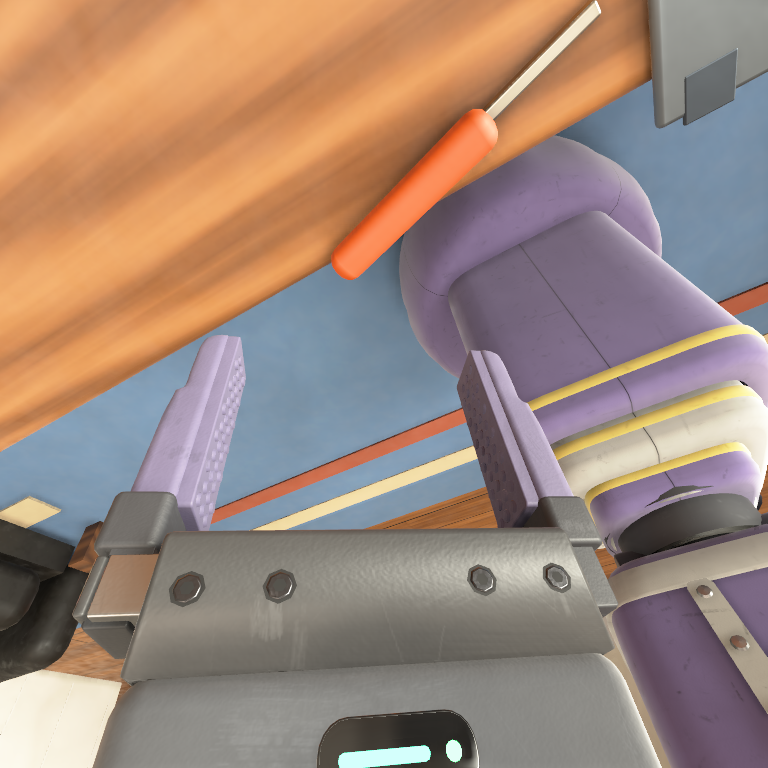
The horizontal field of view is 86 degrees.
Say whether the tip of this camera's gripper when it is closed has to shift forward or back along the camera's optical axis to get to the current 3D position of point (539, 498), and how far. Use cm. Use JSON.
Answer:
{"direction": "back", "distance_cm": 3.9}

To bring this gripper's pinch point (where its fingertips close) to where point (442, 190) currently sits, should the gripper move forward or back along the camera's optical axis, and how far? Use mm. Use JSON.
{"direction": "forward", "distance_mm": 135}

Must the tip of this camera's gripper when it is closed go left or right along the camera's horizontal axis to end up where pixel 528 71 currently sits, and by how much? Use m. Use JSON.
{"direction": "right", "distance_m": 0.093}

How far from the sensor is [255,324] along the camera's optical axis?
0.891 metres

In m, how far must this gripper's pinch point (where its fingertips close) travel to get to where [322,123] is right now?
0.202

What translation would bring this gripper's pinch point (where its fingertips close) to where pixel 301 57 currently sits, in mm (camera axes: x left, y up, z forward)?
(38, 179, 102)

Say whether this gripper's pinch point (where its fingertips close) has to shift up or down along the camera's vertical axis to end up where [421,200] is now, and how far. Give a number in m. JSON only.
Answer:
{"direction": "up", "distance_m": 0.113}

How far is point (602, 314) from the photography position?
0.442m

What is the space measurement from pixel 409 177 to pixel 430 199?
19 mm

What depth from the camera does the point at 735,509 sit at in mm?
347

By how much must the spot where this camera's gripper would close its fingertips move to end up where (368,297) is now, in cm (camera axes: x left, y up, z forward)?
(2.4, 17.7, 73.8)

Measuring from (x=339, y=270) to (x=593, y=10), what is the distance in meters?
0.204

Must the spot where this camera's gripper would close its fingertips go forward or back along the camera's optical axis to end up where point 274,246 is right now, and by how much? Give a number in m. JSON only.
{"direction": "forward", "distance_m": 0.177}

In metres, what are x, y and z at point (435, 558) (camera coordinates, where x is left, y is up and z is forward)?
(-0.008, -0.029, 0.067)

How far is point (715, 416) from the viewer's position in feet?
1.156

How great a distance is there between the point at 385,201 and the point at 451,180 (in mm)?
45

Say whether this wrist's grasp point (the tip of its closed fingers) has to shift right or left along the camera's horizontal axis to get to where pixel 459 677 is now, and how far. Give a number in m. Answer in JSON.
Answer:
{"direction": "right", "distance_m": 0.019}

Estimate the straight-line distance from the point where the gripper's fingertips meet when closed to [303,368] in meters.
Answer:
0.879

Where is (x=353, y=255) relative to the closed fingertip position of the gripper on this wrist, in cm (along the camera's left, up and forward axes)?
(1.3, 8.4, 16.0)

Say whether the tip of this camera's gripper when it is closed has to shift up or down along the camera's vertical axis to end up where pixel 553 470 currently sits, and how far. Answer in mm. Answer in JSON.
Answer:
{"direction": "down", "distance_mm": 27}
